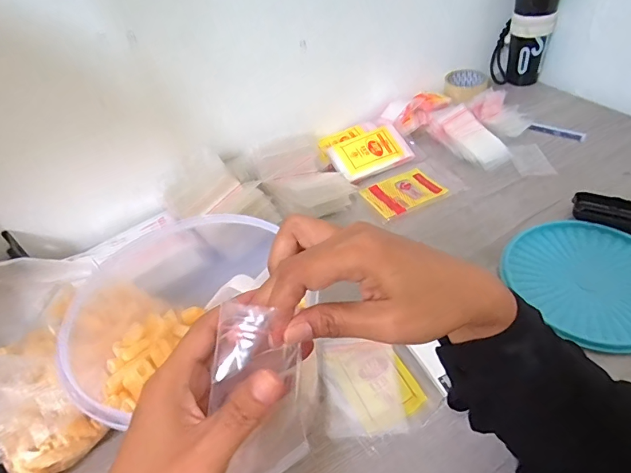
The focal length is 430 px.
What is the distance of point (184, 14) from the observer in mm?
589

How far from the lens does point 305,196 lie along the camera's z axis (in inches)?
25.14

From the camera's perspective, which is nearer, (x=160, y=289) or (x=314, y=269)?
(x=314, y=269)

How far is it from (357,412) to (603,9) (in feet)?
2.642

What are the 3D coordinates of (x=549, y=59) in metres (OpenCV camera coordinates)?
(0.534, -0.404, 0.947)

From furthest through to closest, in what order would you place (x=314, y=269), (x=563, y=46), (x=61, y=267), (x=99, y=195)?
1. (x=563, y=46)
2. (x=99, y=195)
3. (x=61, y=267)
4. (x=314, y=269)

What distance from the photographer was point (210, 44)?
0.632 meters

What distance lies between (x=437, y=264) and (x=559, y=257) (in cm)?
41.9

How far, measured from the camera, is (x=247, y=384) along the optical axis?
0.209m

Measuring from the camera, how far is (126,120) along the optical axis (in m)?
0.613

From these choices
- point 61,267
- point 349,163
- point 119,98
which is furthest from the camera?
point 349,163

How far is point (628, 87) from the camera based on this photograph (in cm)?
84.5

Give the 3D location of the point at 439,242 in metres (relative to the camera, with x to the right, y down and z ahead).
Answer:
(0.179, 0.009, 0.606)

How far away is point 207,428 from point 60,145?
547 mm

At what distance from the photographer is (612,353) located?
460 mm

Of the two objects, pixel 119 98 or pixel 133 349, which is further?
pixel 119 98

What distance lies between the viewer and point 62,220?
0.677 metres

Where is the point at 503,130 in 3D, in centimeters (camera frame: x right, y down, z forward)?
(34.8, -19.6, 77.4)

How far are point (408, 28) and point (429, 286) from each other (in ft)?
2.417

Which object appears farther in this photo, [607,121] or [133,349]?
[607,121]

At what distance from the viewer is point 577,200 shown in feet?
2.037

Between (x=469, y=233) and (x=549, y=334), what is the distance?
1.075 ft

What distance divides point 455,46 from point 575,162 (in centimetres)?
34.2
